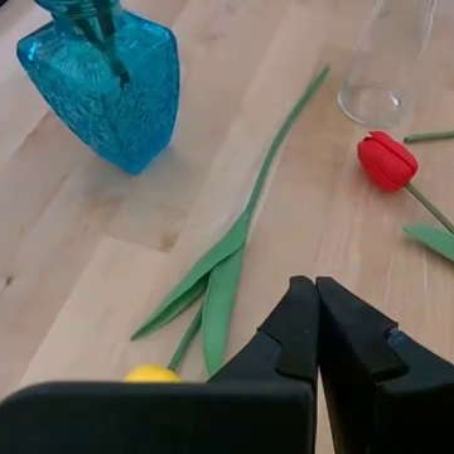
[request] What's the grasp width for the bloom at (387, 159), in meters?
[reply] ~0.044 m
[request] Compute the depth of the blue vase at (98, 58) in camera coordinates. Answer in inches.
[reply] ~8.8 in
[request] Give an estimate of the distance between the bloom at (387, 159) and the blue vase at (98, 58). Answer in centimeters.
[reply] ~19.2 cm
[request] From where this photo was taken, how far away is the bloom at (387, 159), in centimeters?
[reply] ~28.6 cm
